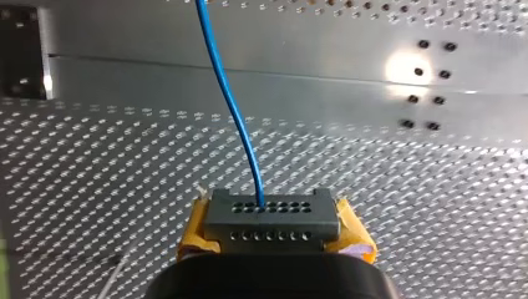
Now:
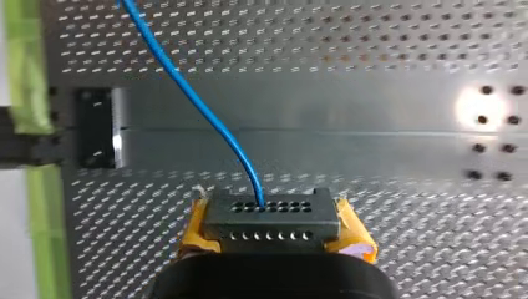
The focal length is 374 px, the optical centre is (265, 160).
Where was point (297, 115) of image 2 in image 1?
[245, 54]
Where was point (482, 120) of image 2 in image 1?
[418, 72]
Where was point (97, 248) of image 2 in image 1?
[30, 184]
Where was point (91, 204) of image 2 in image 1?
[20, 137]
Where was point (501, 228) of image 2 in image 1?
[427, 173]
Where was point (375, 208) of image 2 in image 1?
[318, 152]
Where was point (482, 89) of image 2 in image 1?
[419, 42]
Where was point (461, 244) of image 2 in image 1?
[392, 186]
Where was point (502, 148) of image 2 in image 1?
[433, 100]
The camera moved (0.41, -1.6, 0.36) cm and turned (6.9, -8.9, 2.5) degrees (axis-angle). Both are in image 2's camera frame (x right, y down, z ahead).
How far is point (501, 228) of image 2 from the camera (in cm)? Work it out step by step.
In image 1: (427, 173)
Lens distortion: small
Corrected for the turn = (427, 173) rotated by (-6.9, 8.9, -2.5) degrees = (505, 213)
Disparity in y = 213 - 228 = -15 px
Pixels from centre = 213 - 160 = 53 px
Depth = (focal length * move down - pixels from centre * move ahead) / disparity = (374 * (-1.6) - 53 * 0.36) / (-15) = (-598.4 - 19.08) / (-15) = -617.48 / (-15) = 41.2 cm
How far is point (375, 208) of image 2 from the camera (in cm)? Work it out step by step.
In image 1: (318, 152)
Lens distortion: small
Corrected for the turn = (318, 152) rotated by (-6.9, 8.9, -2.5) degrees = (380, 194)
Disparity in y = 194 - 208 = -14 px
Pixels from centre = 194 - 160 = 34 px
Depth = (focal length * move down - pixels from centre * move ahead) / disparity = (374 * (-1.6) - 34 * 0.36) / (-14) = (-598.4 - 12.24) / (-14) = -610.64 / (-14) = 43.6 cm
